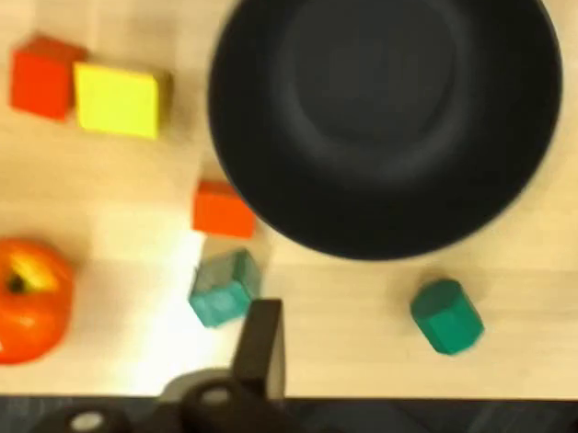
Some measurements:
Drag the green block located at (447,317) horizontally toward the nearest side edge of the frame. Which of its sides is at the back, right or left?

left

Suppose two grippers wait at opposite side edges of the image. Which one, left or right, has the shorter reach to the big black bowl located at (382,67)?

right

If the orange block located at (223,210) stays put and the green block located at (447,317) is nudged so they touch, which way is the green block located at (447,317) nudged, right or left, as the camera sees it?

left

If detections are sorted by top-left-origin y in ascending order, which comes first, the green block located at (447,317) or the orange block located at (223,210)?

the orange block

